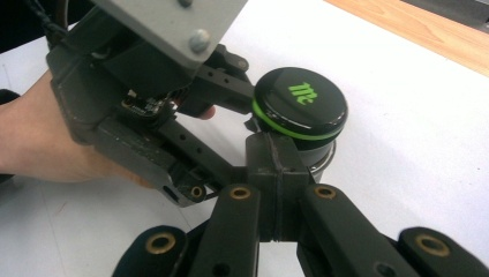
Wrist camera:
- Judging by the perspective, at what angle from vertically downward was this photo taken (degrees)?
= 33
